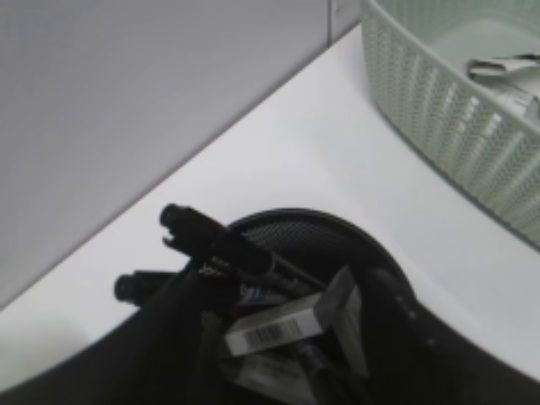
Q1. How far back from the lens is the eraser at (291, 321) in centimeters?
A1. 14

